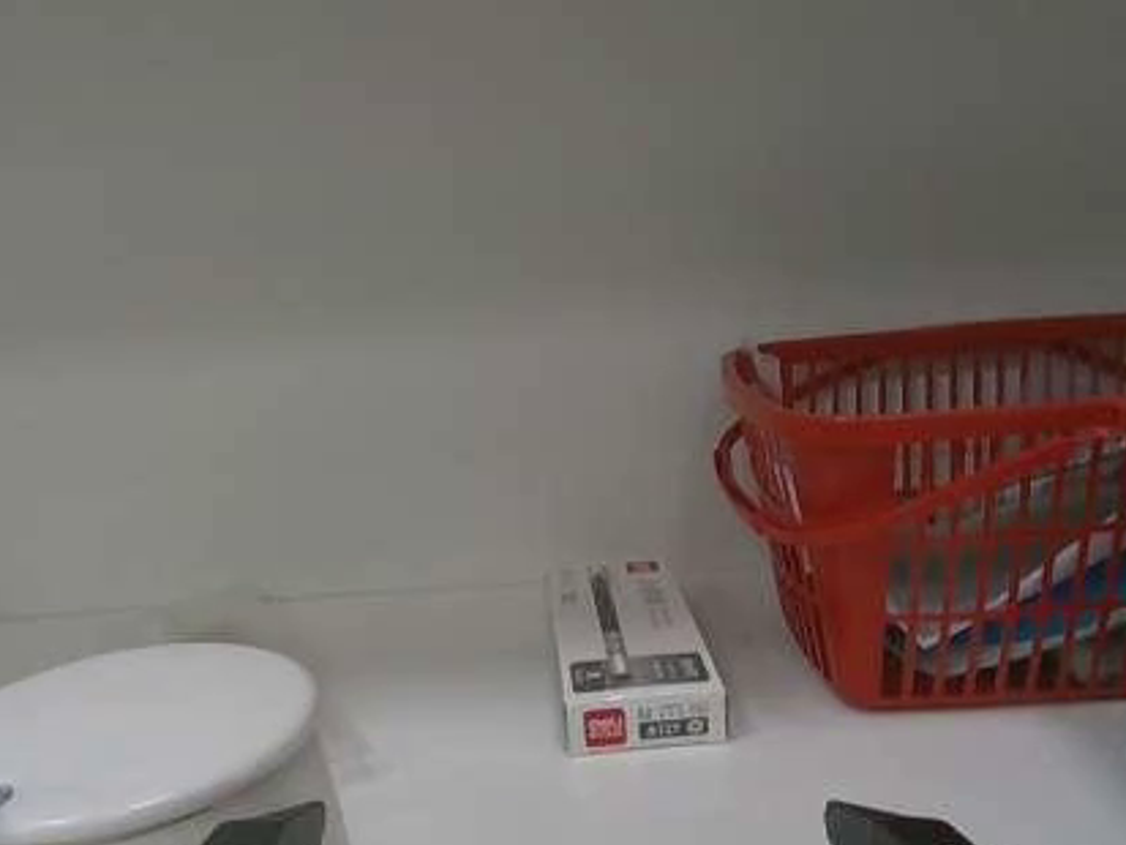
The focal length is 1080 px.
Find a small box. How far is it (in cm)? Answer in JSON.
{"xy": [642, 685], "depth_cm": 38.8}
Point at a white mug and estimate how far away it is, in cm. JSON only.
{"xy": [235, 740], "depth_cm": 21.5}
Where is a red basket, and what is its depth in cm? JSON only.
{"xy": [944, 494], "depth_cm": 34.3}
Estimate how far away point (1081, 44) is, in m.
0.459
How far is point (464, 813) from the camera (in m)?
0.360
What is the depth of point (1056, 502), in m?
0.349
